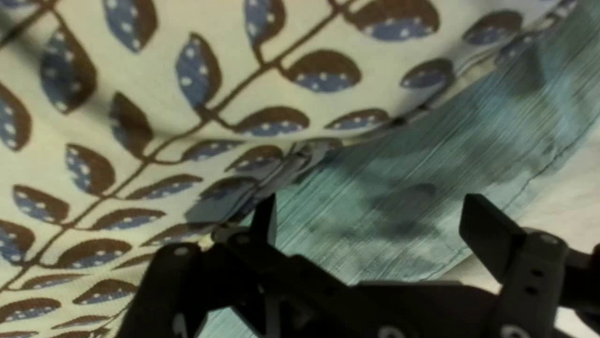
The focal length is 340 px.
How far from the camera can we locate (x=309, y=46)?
0.082m

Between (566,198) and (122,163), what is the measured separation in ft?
0.704

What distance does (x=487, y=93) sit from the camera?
16.9 centimetres

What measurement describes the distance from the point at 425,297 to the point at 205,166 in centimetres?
7.2

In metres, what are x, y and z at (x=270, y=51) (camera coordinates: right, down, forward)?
(-0.007, -0.028, 0.081)

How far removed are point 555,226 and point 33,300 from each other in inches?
9.66

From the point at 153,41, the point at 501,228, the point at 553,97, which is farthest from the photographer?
the point at 553,97

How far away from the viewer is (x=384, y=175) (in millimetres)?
177

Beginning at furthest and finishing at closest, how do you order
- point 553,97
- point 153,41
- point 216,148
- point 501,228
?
point 553,97, point 501,228, point 216,148, point 153,41

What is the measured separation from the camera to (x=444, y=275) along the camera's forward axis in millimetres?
193

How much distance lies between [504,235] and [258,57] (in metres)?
0.109

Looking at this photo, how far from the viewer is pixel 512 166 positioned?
0.179 meters

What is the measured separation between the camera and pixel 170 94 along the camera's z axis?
0.083 metres

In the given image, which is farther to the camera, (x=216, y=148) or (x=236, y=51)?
(x=216, y=148)

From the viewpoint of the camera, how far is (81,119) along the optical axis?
0.083 metres

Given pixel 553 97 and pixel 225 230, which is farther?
pixel 553 97

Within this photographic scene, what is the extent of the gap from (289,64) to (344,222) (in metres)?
0.115

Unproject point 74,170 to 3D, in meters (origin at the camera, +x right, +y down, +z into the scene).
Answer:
(-0.060, 0.000, 0.091)

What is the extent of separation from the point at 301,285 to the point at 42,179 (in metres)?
0.073

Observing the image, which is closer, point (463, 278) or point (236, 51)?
point (236, 51)

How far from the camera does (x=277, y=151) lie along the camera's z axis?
0.358 feet

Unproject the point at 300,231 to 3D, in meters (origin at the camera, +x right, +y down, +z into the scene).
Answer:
(-0.001, 0.033, 0.185)

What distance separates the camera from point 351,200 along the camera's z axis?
0.591 feet
